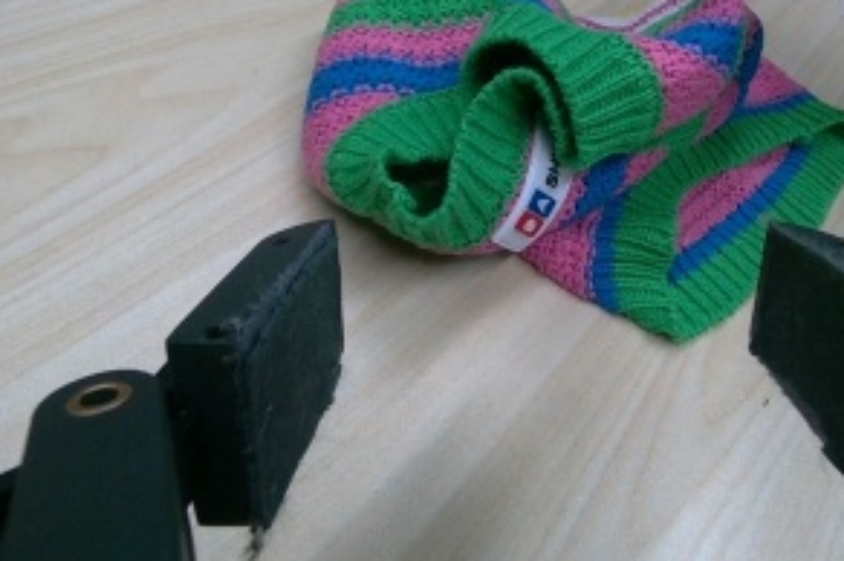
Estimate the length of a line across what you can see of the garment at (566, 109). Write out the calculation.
Physical size ≈ 18.2 cm
Edges: (331, 23), (827, 206)
Size in the image = sqrt((827 - 331)^2 + (206 - 23)^2) = 529 px
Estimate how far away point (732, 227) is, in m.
0.204
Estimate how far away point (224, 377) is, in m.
0.069
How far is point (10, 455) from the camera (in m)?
0.120
